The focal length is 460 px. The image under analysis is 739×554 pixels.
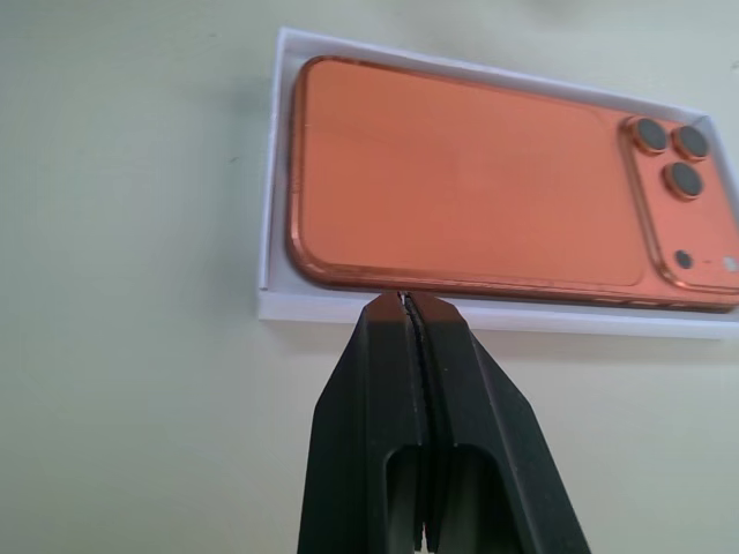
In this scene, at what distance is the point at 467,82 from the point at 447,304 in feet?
0.403

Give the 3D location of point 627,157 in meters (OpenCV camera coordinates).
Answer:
(0.106, -0.048, 0.182)

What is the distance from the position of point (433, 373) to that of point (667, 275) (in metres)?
0.139

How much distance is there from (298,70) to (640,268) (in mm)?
139

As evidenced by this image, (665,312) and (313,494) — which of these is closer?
(313,494)

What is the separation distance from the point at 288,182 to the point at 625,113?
15.1 centimetres

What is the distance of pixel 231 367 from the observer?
0.132 metres

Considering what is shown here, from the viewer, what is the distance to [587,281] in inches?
6.05

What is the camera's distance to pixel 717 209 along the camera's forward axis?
7.23 inches

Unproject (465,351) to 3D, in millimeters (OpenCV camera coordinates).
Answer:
(16, 12, 71)

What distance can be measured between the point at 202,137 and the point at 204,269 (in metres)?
0.049

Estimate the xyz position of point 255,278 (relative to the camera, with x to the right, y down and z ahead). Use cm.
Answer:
(-3.4, 0.1, 14.5)

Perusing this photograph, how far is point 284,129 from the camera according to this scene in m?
0.148

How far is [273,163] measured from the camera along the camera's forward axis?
0.140 m

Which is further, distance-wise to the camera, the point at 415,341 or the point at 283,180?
the point at 283,180

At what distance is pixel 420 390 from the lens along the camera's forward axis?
66 mm

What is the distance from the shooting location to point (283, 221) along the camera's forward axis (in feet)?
0.445

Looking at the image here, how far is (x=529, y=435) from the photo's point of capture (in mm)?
62

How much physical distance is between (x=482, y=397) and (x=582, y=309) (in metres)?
0.111

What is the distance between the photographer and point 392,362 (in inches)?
2.71

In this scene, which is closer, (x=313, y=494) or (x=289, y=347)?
(x=313, y=494)
